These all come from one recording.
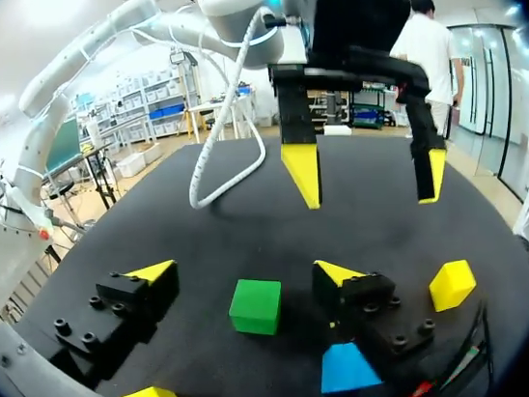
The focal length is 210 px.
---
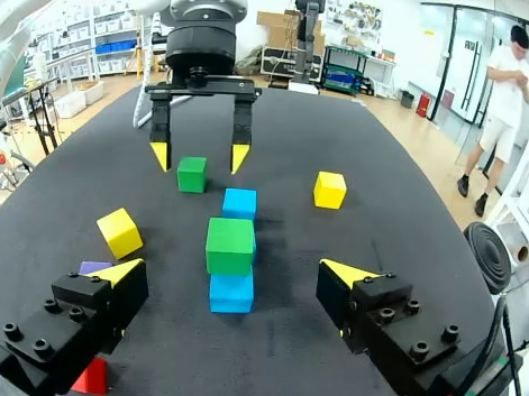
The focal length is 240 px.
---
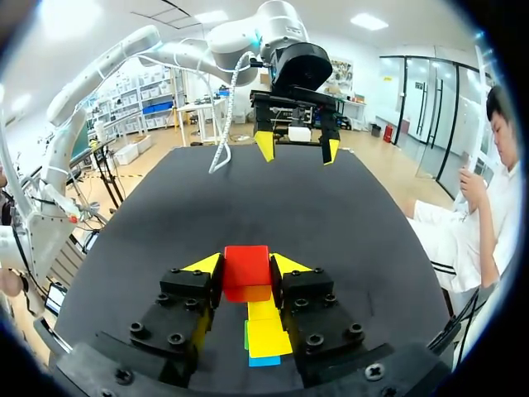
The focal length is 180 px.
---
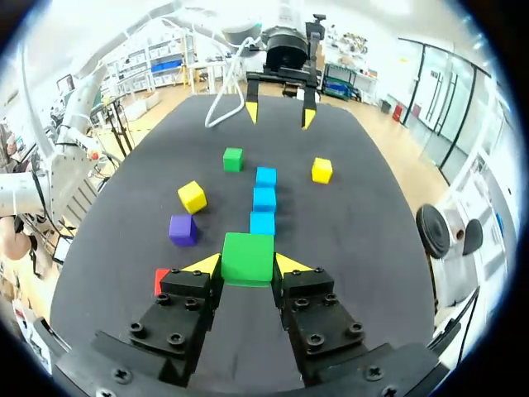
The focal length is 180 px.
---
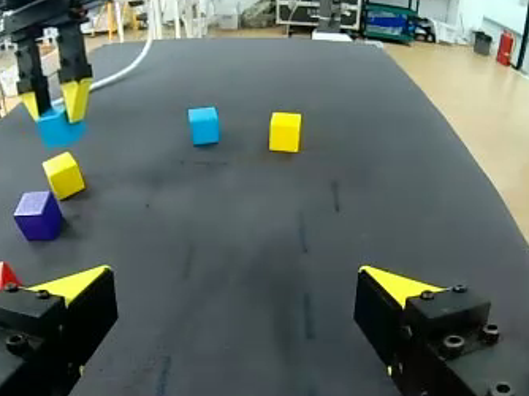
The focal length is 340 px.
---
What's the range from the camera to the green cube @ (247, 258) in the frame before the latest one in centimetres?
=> 9.1
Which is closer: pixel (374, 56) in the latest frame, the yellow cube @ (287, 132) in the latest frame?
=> yellow cube @ (287, 132) in the latest frame
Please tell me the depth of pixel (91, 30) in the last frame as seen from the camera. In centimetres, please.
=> 373.5
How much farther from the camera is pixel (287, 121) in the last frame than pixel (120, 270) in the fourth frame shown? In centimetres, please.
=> 15.8
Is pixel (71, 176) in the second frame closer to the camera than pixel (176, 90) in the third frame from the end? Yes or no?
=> yes
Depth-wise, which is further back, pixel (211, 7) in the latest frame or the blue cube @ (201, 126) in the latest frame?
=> pixel (211, 7) in the latest frame
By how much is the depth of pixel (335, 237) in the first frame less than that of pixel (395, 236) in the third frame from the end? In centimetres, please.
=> 5.1
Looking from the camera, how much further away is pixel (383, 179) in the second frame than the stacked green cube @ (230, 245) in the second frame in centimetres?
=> 18.9
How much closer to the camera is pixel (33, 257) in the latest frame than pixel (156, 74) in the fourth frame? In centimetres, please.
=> 305.8
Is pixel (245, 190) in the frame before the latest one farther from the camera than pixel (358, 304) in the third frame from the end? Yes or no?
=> yes
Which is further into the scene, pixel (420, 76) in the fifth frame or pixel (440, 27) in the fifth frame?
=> pixel (440, 27) in the fifth frame
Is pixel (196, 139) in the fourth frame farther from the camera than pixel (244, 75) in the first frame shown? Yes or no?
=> no
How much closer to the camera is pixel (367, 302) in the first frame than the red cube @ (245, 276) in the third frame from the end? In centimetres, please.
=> 2.9
